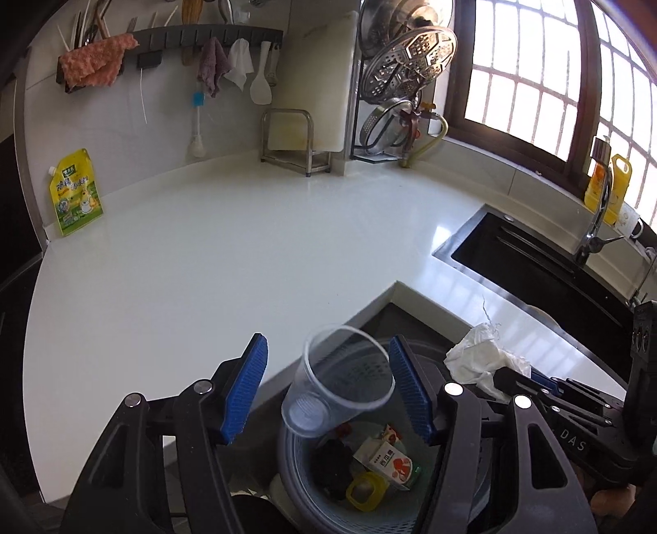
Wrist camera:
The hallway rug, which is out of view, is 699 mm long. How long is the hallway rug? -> 699 mm
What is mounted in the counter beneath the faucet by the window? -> A dark sink is set into the counter beneath the faucet.
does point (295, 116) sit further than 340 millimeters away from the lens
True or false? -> True.
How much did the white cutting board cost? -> Can't tell from the photo.
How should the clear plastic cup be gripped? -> Squeeze it gently by its sides, since thin plastic can crush or crack easily.
